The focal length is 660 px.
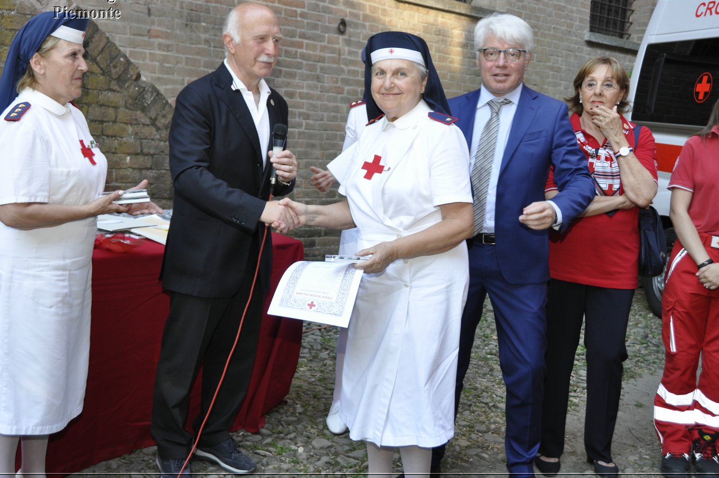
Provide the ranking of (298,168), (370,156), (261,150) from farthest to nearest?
(298,168) → (261,150) → (370,156)

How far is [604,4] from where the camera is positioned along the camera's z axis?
10668 mm

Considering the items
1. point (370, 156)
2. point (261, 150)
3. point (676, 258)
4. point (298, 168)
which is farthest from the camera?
point (298, 168)

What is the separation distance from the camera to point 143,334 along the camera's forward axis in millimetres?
3296

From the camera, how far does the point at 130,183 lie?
18.3 feet

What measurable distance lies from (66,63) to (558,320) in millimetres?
2621

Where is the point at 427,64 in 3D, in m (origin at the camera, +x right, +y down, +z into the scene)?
(0.27, -0.69, 2.57)

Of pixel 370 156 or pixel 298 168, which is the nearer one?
pixel 370 156

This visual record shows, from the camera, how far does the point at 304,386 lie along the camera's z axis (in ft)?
14.5

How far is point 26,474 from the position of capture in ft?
9.14

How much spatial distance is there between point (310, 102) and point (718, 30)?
3987mm

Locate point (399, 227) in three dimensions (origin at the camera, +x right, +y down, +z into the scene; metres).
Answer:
(0.15, -0.04, 2.54)

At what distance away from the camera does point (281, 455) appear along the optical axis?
11.6 feet

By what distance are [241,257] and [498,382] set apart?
250 centimetres

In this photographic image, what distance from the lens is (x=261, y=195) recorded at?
3170 mm

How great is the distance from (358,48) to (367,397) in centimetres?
566

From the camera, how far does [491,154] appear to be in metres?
3.08

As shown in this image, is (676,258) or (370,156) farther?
(676,258)

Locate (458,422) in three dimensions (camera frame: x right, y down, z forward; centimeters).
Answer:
(61, 114, 410)

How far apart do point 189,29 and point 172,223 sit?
376 centimetres

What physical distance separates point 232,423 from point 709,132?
118 inches

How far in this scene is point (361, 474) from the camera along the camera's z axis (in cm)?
339

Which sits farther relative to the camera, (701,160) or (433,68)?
(701,160)
